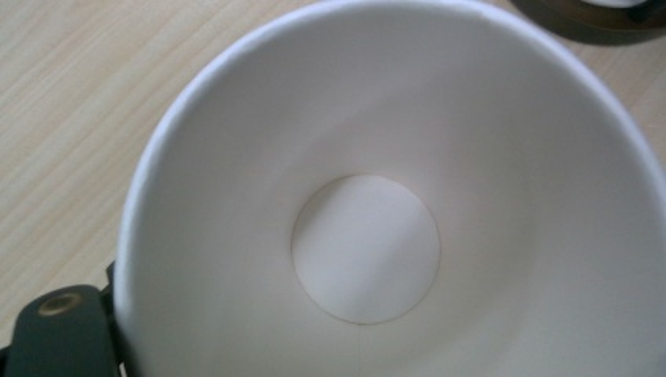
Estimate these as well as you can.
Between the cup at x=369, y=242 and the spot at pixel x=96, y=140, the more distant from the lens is the spot at pixel x=96, y=140.
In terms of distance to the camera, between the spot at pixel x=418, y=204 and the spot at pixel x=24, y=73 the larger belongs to the spot at pixel x=24, y=73.
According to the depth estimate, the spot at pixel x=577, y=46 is 151 millimetres from the camera.
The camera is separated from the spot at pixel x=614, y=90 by 148 millimetres.
